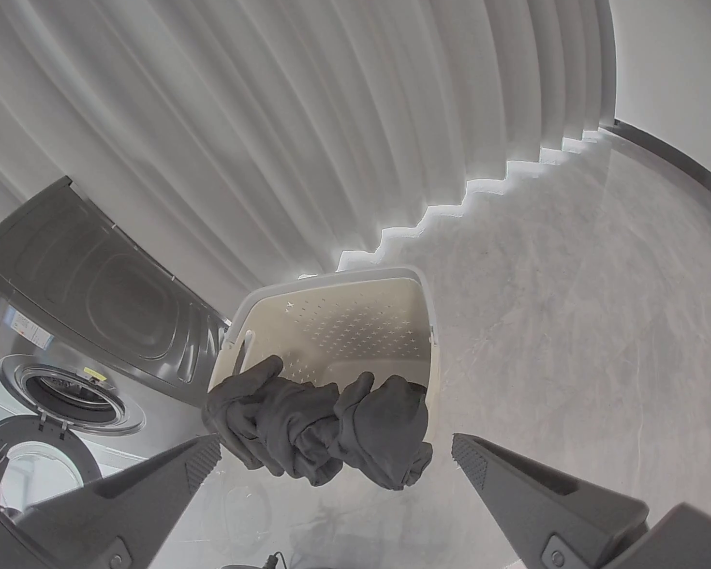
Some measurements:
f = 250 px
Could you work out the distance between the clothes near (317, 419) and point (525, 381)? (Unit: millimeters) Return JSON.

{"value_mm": 496}

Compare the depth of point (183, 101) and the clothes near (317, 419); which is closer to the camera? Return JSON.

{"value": "clothes near (317, 419)"}

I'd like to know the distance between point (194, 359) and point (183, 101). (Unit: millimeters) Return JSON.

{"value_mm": 703}

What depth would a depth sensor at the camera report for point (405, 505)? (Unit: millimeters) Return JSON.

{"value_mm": 422}

